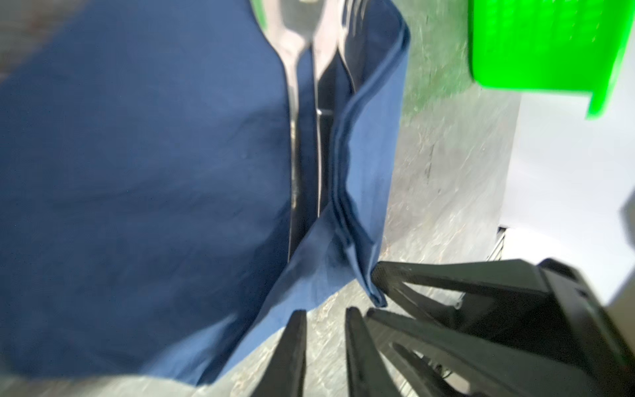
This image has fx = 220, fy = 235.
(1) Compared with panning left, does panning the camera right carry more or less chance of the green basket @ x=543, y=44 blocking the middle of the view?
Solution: more
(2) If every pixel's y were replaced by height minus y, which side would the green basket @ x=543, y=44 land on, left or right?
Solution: right
